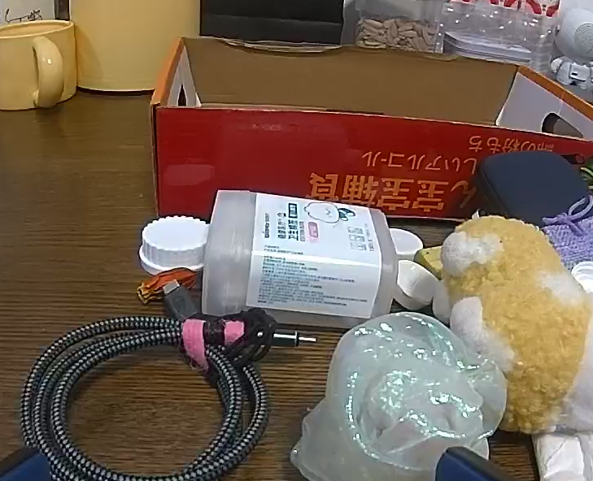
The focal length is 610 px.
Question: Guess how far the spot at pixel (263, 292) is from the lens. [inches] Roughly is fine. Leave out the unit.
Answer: 10

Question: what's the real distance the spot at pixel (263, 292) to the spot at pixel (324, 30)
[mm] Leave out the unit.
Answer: 536

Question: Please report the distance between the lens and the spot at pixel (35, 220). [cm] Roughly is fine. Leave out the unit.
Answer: 35

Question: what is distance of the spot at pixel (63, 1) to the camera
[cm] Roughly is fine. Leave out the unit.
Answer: 66

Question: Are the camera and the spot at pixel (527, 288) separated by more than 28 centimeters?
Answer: no

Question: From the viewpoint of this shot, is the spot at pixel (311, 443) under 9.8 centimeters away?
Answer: no

